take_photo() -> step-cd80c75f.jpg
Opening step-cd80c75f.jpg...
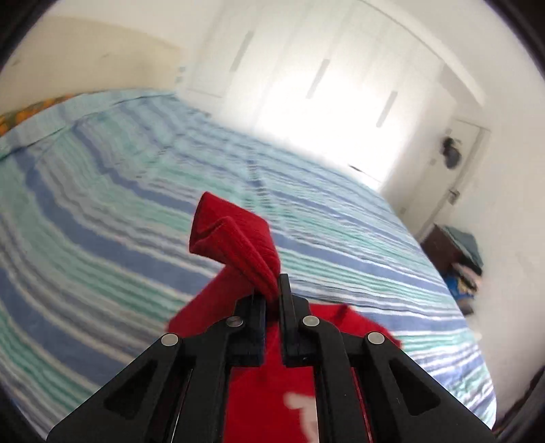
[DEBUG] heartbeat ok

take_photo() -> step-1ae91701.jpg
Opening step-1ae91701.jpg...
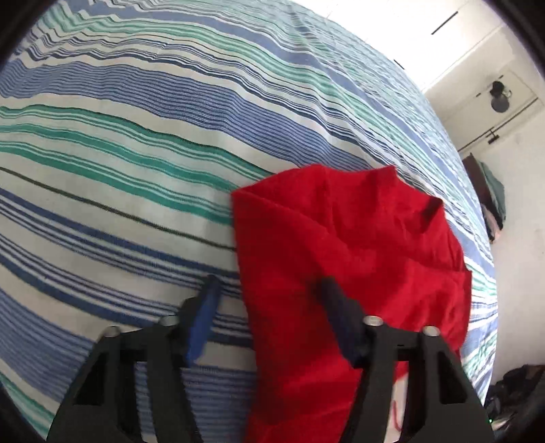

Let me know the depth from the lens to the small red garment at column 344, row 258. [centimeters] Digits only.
14
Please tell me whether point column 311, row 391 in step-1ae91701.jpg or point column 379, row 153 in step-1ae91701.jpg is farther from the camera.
point column 379, row 153 in step-1ae91701.jpg
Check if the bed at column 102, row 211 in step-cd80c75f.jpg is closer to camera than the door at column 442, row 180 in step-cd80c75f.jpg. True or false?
true
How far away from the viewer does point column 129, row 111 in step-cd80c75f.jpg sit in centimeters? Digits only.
58
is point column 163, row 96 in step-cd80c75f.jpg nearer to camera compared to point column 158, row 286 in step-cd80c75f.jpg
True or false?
false
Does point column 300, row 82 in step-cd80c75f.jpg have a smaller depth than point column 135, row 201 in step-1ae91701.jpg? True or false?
false
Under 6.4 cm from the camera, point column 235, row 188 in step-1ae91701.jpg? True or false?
false
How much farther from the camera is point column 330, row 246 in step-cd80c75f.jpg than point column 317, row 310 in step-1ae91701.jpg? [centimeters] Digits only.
50
